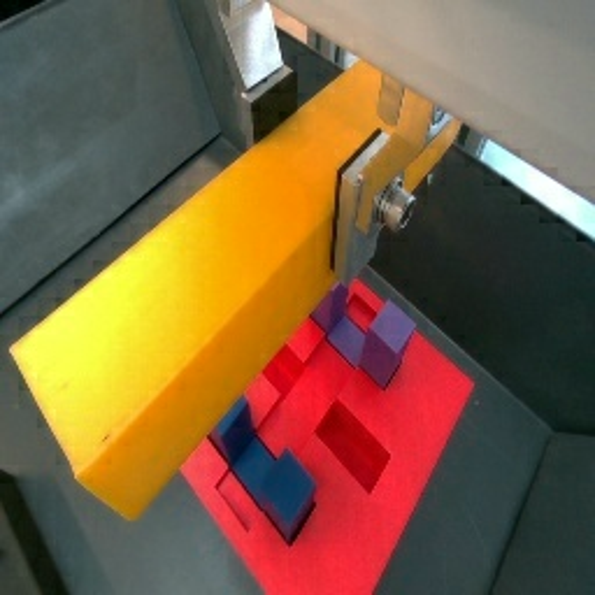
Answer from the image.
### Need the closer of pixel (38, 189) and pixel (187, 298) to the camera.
pixel (187, 298)

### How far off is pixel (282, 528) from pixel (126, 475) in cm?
19.0 cm

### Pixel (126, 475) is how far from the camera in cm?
10.7 cm

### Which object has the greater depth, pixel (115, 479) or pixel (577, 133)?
pixel (115, 479)

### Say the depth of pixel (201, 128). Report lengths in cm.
56.3 cm

